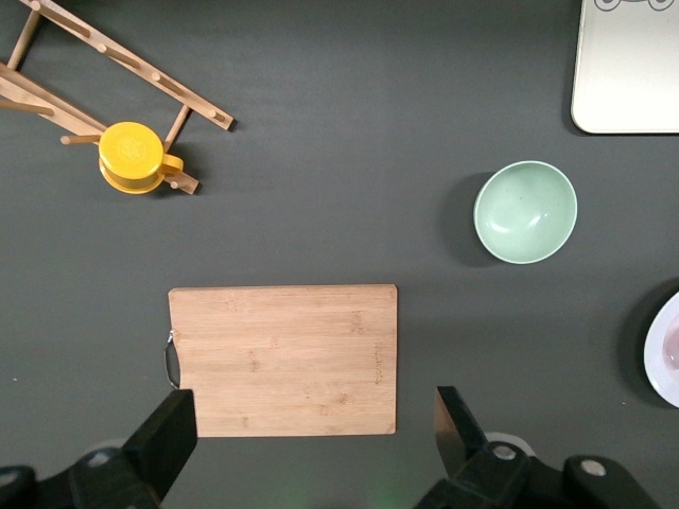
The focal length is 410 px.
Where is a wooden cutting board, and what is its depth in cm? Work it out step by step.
Location: (281, 361)
Edge pixels: (179, 363), (396, 359)
Apparent size = sqrt((396 - 179)**2 + (363 - 359)**2) = 217 px
Real size ~ 32.4 cm
Distance = focal length * real size / apparent size = 410 * 32.4 / 217 = 61.2 cm
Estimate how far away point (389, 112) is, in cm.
55.7
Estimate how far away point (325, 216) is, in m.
0.58
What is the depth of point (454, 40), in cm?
54.0
